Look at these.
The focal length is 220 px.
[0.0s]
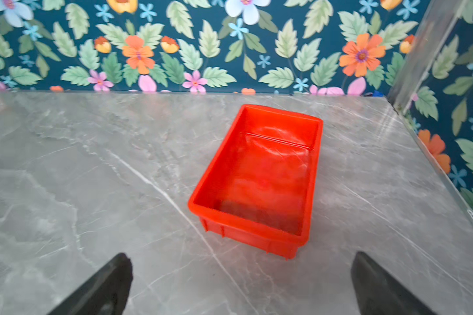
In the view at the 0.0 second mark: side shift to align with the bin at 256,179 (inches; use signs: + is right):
1.2
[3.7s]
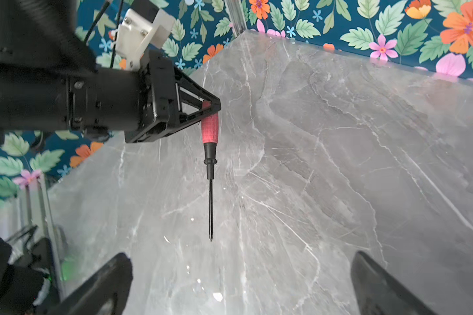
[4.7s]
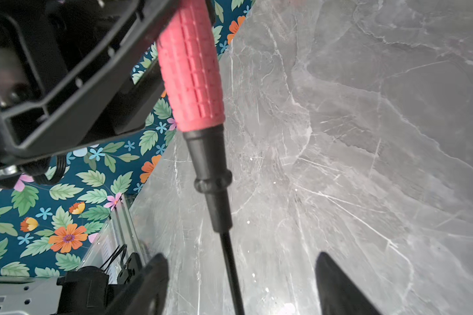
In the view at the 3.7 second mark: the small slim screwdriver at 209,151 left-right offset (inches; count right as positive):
-1.3
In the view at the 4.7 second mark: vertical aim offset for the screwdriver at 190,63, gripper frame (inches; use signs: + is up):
2.9
